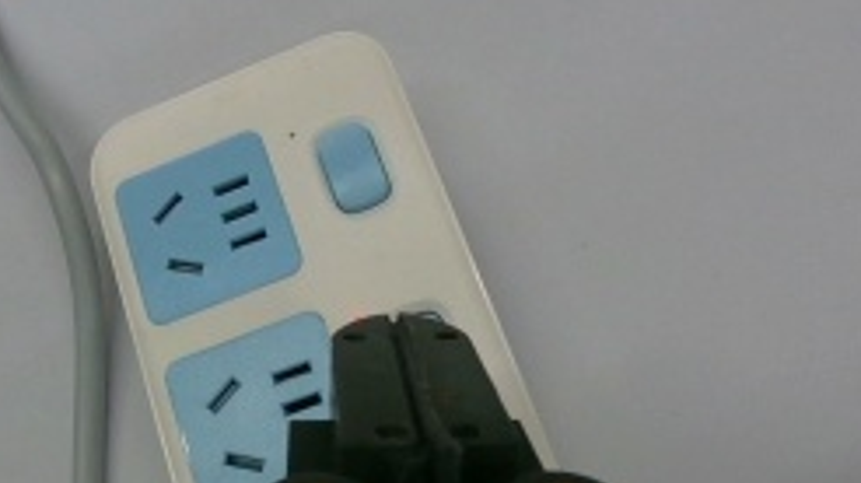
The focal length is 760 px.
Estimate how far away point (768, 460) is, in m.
0.156
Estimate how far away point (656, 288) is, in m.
0.168
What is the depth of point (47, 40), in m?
0.213
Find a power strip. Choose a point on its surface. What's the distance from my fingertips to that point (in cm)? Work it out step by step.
Where the fingertips would meet: pixel (397, 376), depth ≈ 11.4 cm
Power strip: pixel (292, 257), depth ≈ 15.4 cm
Forward = object depth − fingertip depth = 15.4 − 11.4 = 4.0 cm
Right of the fingertips ≈ -1.8 cm
Down from the fingertips ≈ -2.1 cm
Distance = √(forward² + right² + down²) = √(4.0² + (-1.8)² + (-2.1)²) = 4.9 cm
